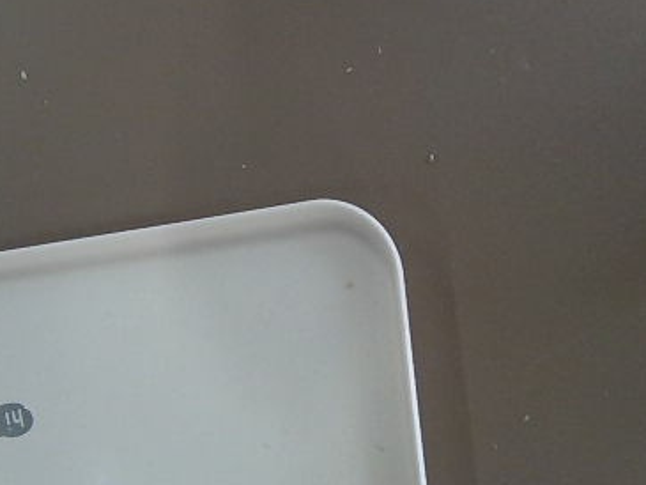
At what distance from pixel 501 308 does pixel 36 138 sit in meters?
0.24

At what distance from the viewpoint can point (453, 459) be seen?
32.0 centimetres

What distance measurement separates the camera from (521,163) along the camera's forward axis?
32.4 cm

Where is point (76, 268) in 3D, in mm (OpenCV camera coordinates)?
(-116, 12, 385)

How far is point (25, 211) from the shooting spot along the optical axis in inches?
15.77

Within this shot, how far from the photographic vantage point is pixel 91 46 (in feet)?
1.30

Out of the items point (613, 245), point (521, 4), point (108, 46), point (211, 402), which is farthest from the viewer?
point (108, 46)

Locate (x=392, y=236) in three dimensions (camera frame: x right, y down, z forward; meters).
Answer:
(0.029, -0.002, 0.338)

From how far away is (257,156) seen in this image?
0.36 m

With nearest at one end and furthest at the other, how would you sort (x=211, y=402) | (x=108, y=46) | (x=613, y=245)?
(x=613, y=245), (x=211, y=402), (x=108, y=46)

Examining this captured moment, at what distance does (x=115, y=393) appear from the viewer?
37.3 centimetres

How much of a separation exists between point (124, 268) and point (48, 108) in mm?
91

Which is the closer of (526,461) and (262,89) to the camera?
(526,461)

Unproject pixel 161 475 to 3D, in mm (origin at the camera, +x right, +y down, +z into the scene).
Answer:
(-72, 104, 361)

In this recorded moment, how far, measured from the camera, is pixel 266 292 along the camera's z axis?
353 millimetres

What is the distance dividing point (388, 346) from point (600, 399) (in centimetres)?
8.4

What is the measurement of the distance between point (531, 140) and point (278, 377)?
14.3 cm

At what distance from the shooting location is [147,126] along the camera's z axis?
0.38m

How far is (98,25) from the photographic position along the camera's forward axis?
0.40 m

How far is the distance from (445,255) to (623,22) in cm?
11.2

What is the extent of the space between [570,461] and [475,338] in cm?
5.8

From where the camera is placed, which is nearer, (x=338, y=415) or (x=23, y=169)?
(x=338, y=415)

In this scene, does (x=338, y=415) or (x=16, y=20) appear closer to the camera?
(x=338, y=415)
